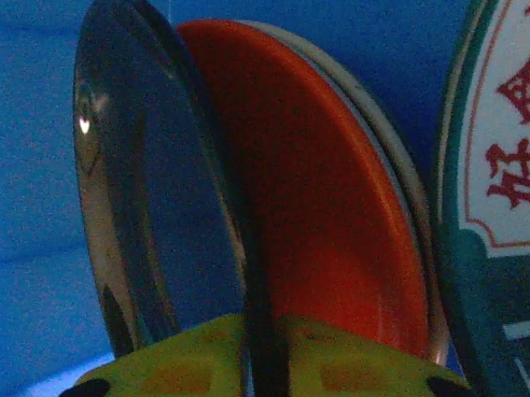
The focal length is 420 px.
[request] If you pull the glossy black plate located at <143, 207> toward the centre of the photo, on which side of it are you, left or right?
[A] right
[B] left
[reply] [A]
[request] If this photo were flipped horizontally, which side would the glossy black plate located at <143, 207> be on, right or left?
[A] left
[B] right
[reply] [B]
